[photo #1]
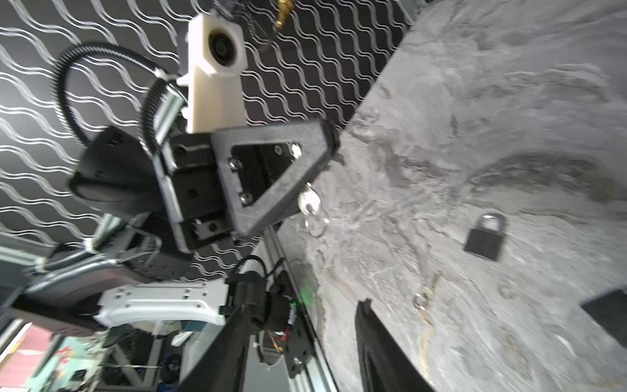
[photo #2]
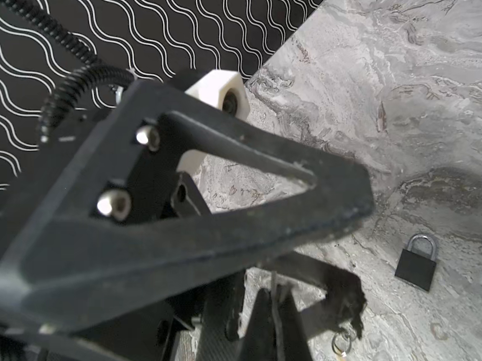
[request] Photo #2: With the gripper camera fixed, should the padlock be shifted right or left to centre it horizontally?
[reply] left
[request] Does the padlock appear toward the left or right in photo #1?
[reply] right
